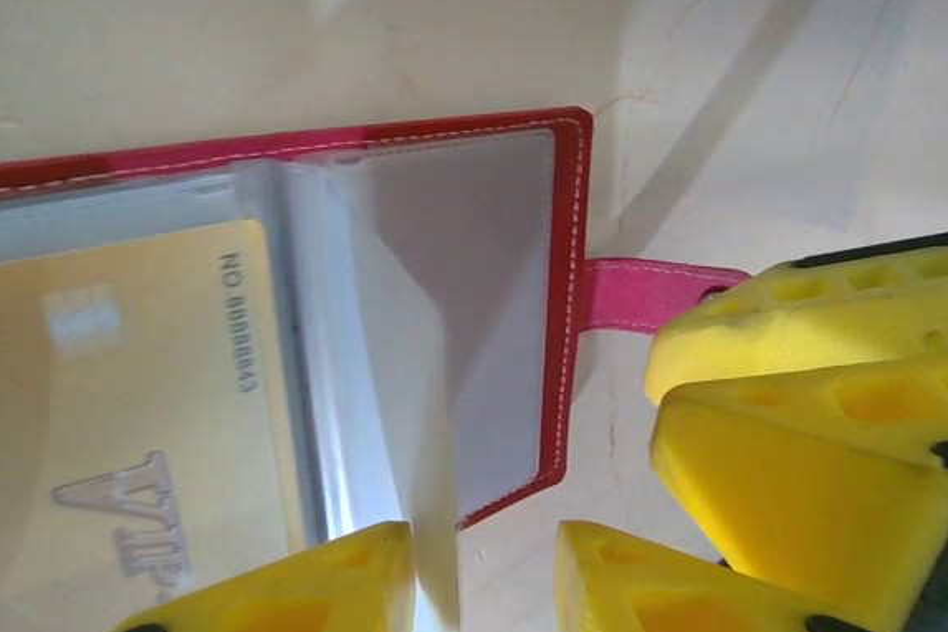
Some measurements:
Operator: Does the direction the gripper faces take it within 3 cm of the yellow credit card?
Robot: No.
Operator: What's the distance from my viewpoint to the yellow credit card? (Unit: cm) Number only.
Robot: 9.9
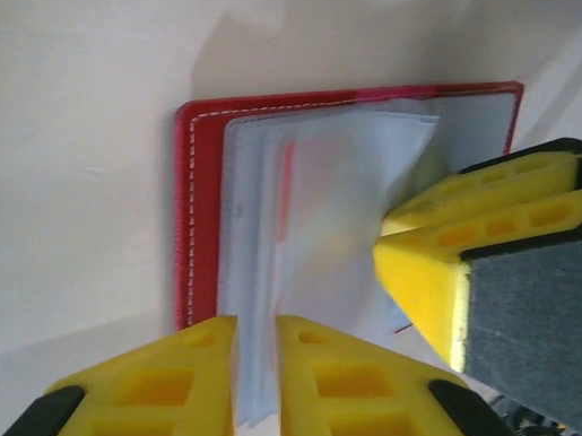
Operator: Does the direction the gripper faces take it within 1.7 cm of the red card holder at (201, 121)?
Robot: No.
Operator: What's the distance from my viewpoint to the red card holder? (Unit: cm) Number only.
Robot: 10.4
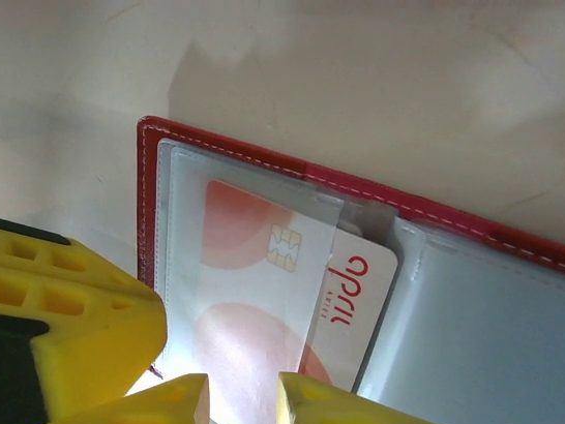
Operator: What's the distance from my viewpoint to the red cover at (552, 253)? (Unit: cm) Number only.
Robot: 7.5
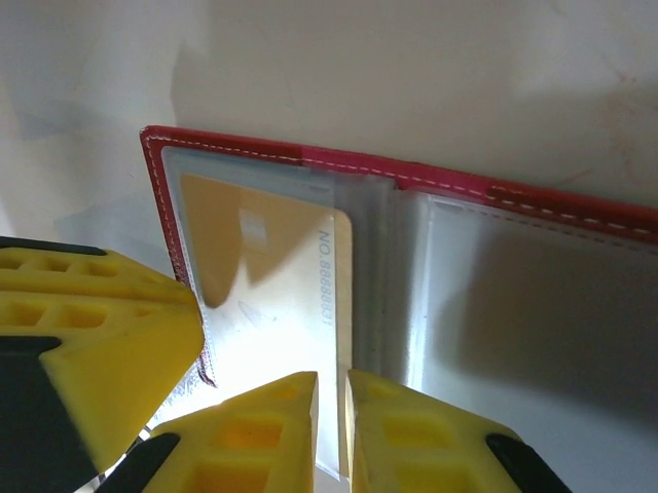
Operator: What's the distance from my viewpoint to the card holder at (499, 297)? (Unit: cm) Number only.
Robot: 7.6
